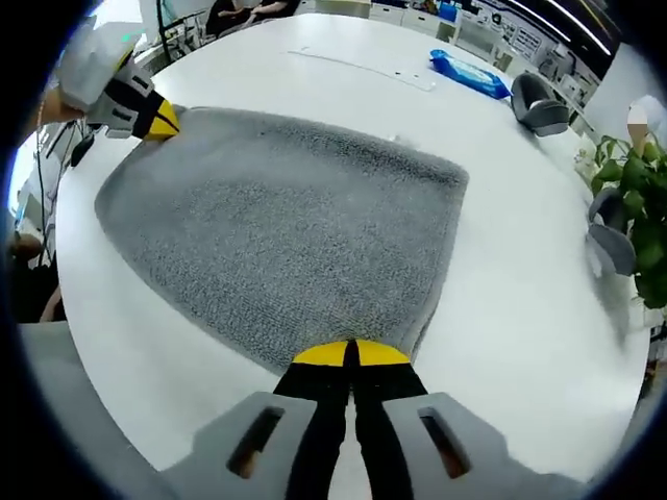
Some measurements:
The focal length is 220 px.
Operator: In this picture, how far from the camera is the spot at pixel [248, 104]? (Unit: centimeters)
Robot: 21.0 cm.
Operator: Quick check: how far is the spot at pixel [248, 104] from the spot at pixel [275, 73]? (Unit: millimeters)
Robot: 98 mm.
